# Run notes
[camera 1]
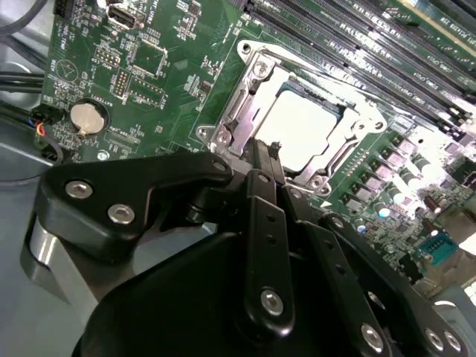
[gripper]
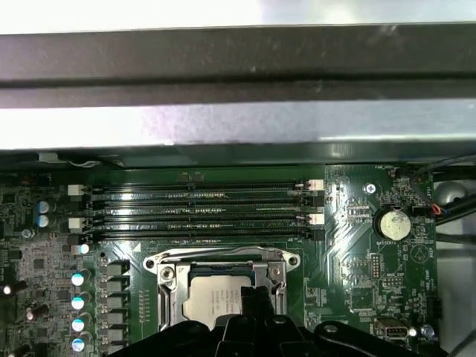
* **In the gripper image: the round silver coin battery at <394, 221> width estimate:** 0.021 m
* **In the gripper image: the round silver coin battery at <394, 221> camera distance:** 0.189 m
